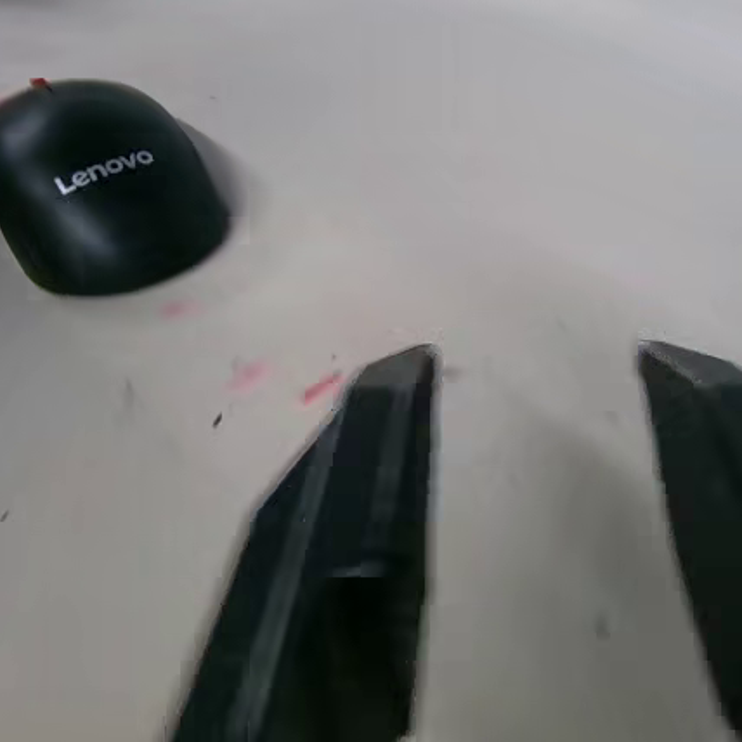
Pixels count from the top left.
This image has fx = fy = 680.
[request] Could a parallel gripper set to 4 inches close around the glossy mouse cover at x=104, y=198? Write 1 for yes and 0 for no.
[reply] 1
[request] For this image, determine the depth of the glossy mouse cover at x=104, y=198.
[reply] Approximately 7.5 inches
